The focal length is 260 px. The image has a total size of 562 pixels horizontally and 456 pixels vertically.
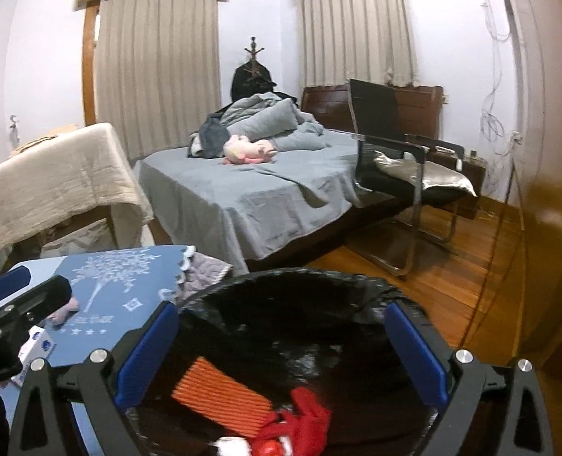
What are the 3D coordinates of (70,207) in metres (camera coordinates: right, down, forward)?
(-0.700, -0.073, 0.628)

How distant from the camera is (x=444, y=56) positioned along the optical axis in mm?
1547

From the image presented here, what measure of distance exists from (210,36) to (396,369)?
336.4 cm

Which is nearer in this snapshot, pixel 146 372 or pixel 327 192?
pixel 146 372

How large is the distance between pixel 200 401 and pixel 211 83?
3129 mm

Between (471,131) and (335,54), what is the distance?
169.2cm

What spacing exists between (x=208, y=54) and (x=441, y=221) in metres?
2.987

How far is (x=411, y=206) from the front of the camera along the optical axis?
6.140 ft

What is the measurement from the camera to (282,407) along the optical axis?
12.31 inches

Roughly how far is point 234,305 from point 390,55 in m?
2.682

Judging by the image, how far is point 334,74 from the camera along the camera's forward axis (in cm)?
247.5

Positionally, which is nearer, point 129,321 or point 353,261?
point 129,321

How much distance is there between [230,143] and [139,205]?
0.750 meters

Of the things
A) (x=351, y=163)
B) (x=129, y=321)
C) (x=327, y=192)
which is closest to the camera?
(x=129, y=321)

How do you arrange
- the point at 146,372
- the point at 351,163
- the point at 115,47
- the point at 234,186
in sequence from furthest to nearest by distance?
1. the point at 115,47
2. the point at 351,163
3. the point at 234,186
4. the point at 146,372

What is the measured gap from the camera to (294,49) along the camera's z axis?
9.140 ft

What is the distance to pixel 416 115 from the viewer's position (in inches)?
76.05

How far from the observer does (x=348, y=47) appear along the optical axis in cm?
217.9

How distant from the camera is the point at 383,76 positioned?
2054mm

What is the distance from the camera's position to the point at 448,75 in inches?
62.95

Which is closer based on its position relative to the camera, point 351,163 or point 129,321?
point 129,321

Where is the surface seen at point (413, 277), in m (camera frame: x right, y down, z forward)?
(0.653, 0.243, 1.113)

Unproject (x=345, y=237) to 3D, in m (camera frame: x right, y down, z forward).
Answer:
(0.373, 0.054, 1.431)
